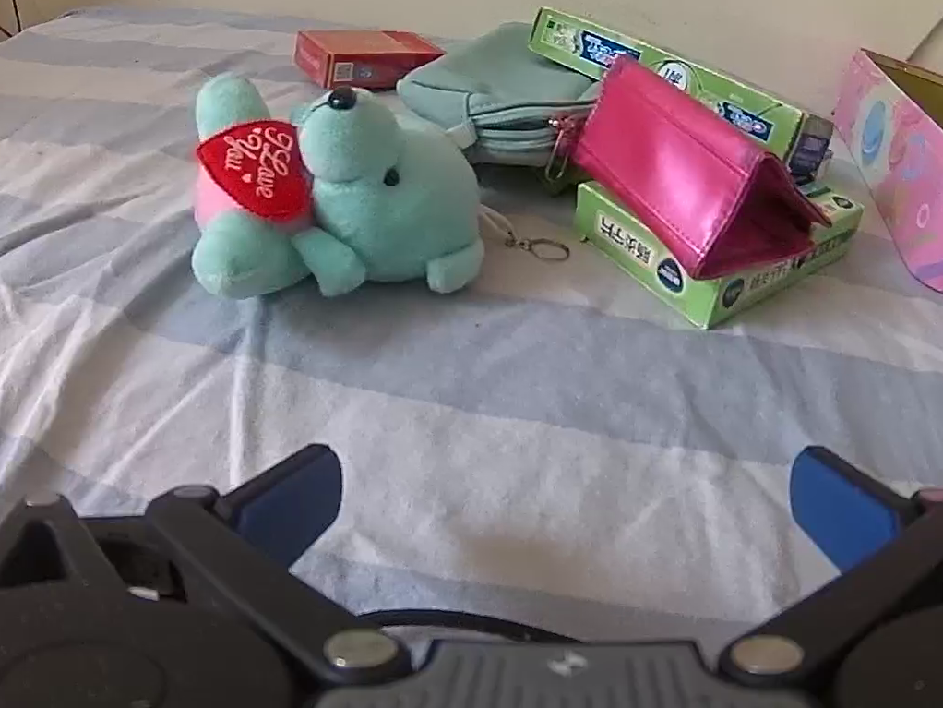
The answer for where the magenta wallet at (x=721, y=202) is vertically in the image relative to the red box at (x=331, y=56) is down.
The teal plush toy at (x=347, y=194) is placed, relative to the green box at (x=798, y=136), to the left in this shot.
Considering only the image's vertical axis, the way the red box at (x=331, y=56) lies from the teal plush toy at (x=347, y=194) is up.
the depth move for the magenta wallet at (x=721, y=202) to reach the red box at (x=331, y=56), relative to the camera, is farther
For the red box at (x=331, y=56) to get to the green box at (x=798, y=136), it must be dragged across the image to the right.
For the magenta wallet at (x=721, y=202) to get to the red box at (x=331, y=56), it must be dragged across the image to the left.
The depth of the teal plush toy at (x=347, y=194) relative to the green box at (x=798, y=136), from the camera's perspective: closer.
